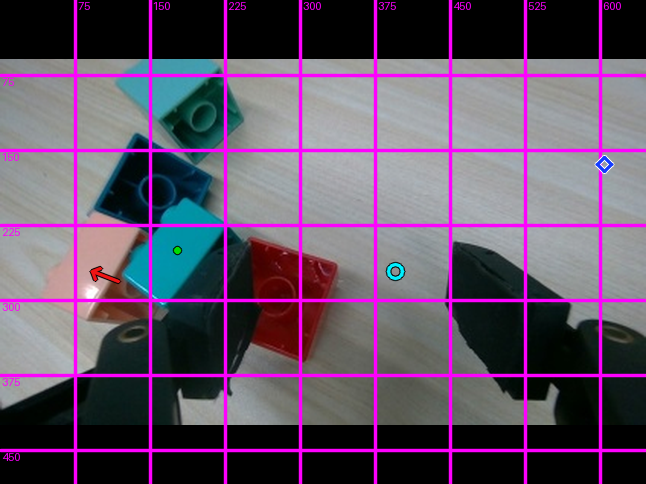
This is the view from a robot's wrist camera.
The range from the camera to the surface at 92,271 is 10.4cm.
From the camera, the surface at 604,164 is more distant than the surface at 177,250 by 3.2cm.
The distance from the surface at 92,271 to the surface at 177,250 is 2.8cm.
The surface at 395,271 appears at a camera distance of 12.7cm.
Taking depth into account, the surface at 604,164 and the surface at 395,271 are 9.8cm apart.
